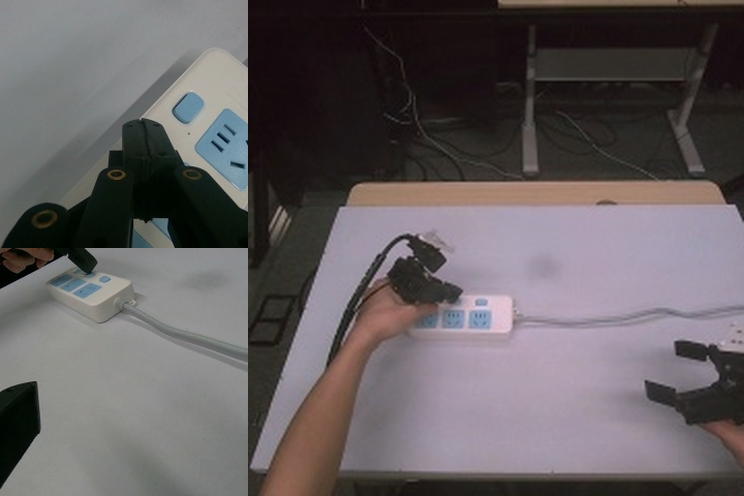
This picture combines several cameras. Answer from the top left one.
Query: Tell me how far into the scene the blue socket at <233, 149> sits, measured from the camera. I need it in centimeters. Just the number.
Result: 12.0
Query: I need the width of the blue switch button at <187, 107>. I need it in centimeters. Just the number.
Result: 1.2
